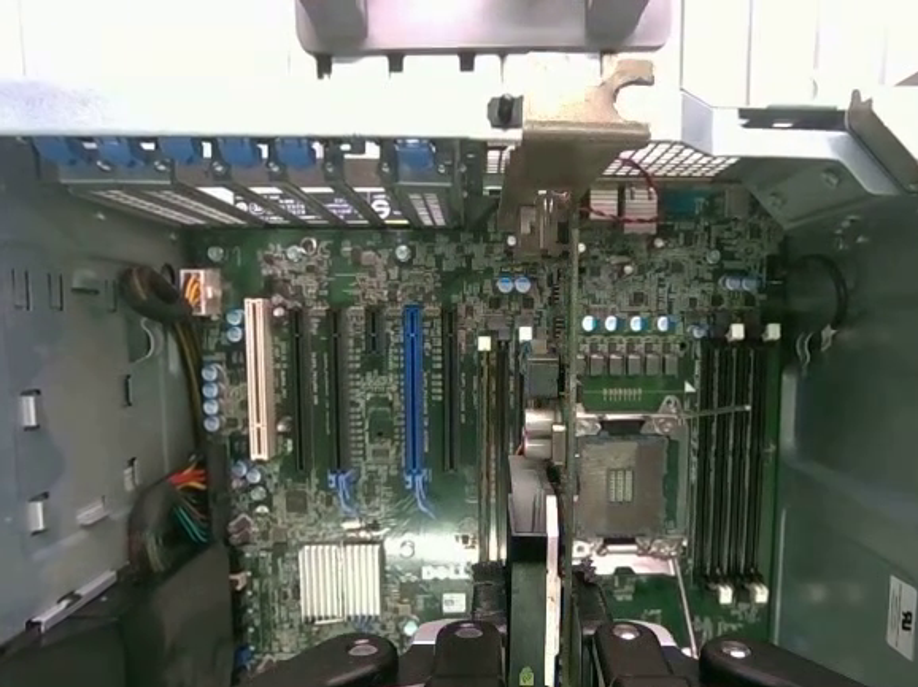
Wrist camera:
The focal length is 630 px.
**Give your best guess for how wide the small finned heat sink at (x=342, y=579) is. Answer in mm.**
45 millimetres

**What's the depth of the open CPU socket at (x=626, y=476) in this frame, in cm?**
35.3 centimetres

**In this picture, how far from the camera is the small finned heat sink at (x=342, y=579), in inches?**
13.8 inches

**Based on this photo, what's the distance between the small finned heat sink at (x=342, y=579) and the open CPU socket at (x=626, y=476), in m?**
0.170 metres

